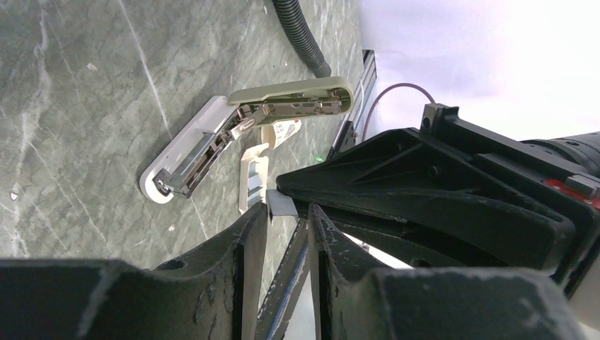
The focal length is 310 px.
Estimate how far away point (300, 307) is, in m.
0.552
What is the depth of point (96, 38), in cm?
17.3
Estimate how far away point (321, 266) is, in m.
0.081
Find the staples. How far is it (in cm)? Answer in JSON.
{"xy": [281, 205], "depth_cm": 15.8}
